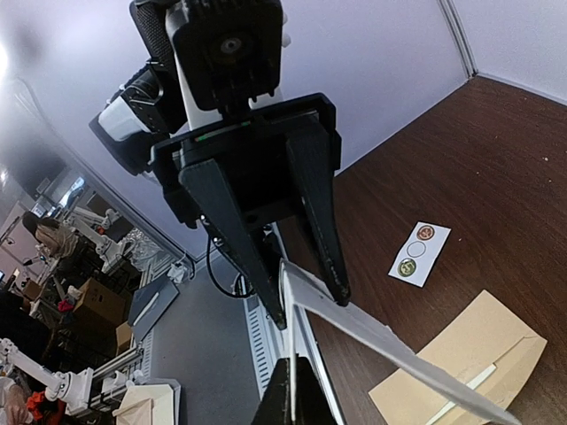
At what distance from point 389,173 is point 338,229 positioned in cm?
16.9

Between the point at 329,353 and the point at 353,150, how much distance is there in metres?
0.528

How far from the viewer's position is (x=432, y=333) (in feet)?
1.185

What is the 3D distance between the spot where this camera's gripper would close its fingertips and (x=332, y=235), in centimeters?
5.6

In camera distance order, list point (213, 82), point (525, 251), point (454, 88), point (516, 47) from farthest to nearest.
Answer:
point (454, 88)
point (516, 47)
point (525, 251)
point (213, 82)

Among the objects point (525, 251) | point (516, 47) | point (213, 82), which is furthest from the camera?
point (516, 47)

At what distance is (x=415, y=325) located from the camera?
0.386 meters

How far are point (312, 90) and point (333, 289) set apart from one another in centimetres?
64.1

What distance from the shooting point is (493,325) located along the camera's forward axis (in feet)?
1.025

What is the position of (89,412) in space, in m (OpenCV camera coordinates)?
(-0.603, 0.612, 0.629)

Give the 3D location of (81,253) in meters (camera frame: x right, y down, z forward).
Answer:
(-2.382, 0.498, 2.884)

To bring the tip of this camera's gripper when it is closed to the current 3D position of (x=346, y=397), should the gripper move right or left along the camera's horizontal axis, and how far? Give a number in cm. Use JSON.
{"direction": "right", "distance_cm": 8.3}

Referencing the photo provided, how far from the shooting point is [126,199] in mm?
705

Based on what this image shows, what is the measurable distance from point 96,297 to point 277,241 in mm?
2690

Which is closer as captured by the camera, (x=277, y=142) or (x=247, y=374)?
(x=277, y=142)

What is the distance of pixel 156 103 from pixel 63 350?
3.080 metres

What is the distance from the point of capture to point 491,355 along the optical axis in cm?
28.8

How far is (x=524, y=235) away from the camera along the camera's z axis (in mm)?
357

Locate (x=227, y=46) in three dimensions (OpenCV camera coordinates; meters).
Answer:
(-0.020, -0.053, 0.087)

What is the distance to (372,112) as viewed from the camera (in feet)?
2.411

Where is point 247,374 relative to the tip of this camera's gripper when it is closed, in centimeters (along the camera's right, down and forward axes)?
(-7.4, 24.4, 39.8)

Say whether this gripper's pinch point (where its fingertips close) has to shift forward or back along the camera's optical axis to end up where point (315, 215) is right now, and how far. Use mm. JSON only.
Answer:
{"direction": "forward", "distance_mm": 31}

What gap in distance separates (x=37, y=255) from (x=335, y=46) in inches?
148.92

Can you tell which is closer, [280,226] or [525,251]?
[525,251]

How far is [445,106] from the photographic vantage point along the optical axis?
0.667 m

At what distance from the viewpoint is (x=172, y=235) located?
31.25 inches

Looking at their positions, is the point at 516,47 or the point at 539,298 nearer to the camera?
the point at 539,298
